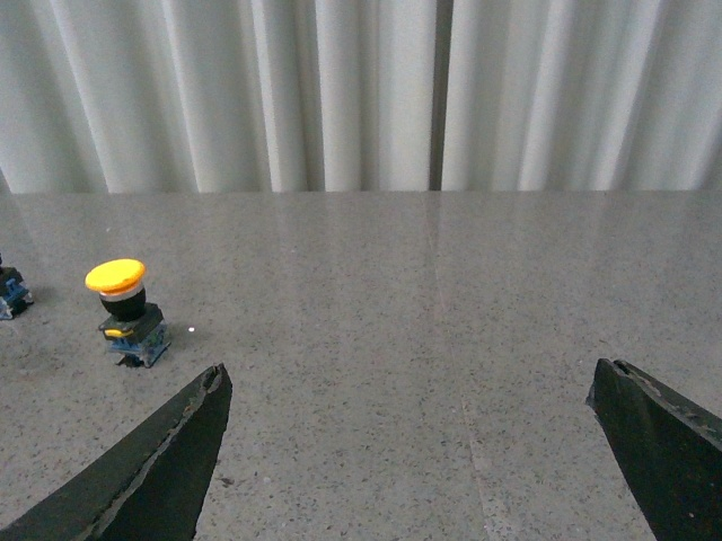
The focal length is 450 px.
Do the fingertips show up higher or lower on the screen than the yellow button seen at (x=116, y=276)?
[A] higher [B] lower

B

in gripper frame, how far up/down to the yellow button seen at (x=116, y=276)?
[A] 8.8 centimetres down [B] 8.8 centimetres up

A

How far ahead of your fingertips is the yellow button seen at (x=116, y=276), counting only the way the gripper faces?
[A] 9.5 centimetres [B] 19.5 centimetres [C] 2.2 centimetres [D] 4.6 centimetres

B

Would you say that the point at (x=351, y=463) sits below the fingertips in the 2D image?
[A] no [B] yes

B

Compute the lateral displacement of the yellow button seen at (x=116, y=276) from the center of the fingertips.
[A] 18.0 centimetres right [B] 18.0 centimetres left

B

